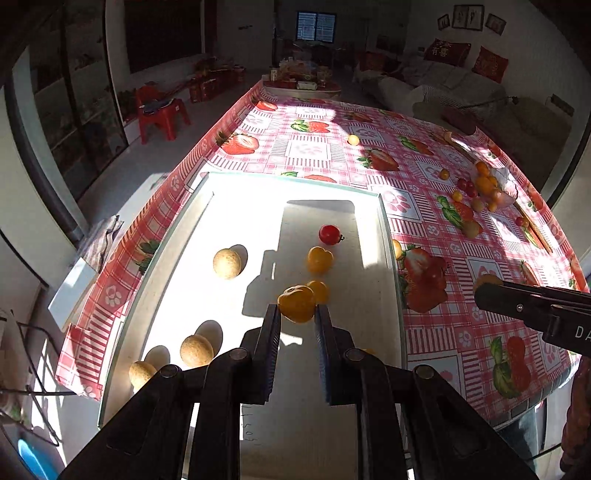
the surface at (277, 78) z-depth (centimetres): 151
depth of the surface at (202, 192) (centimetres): 24
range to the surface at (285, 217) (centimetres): 25
